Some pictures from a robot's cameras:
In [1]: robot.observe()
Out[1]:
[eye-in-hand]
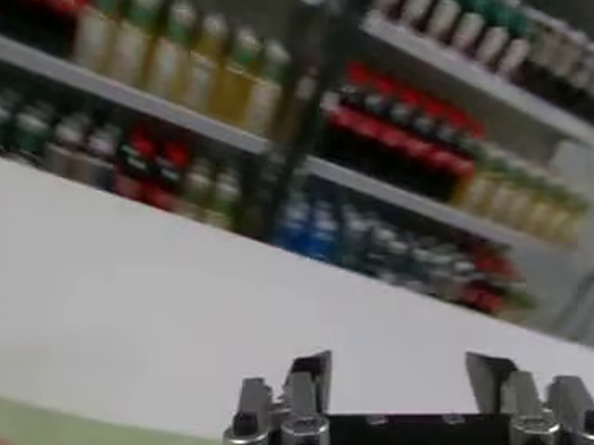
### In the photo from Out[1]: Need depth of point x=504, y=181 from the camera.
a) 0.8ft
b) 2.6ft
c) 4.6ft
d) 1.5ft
c

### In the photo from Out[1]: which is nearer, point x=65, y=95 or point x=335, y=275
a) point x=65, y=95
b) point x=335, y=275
b

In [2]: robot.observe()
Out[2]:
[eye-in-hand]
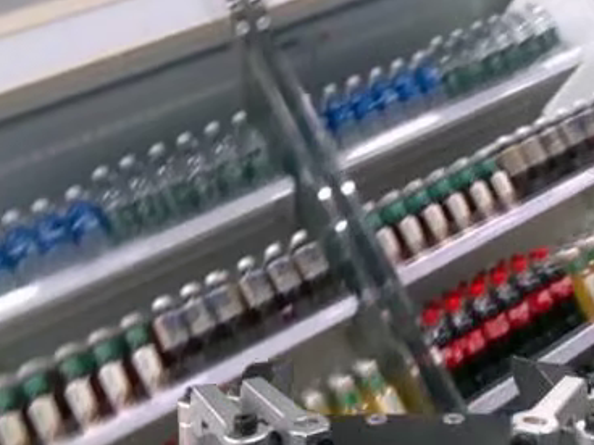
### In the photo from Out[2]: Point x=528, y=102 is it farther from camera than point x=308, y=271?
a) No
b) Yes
b

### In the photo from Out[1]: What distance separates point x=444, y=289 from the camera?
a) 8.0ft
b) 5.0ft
b

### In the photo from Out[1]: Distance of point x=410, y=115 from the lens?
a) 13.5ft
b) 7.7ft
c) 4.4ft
c

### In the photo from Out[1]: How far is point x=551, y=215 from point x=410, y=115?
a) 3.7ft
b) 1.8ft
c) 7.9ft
b

